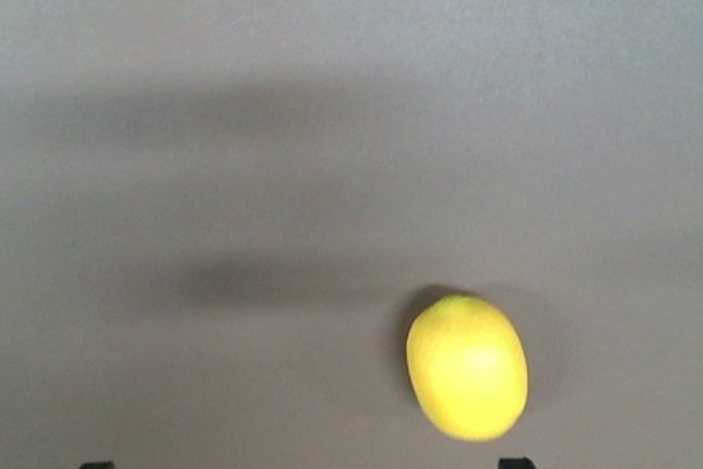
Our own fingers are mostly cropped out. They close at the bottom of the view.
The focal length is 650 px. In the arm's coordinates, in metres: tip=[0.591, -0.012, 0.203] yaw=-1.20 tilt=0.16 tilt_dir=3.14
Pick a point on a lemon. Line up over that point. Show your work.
Lemon: at (467, 369)
Spot straight below the gripper: (350, 245)
Error right in the picture ≈ 0.060 m
Error up in the picture ≈ -0.048 m
Picture right, in the arm's axes = (cos(yaw), sin(yaw)) = (cos(-1.20), sin(-1.20)) = (0.362, -0.932)
Picture up, in the arm's axes = (-sin(yaw), cos(yaw)) = (0.932, 0.362)
Move = error right · picture right + error up · picture up = 0.060 · (0.362, -0.932) + (-0.048) · (0.932, 0.362) = (-0.023, -0.073) m
Target = tip + move = (0.591, -0.012) + (-0.023, -0.073) = (0.568, -0.085) m
Distance to move = √((-0.023)² + (-0.073)²) = 0.077 m
Already lined up (within 0.02 m)? 0.077 ≥ 0.02, so no
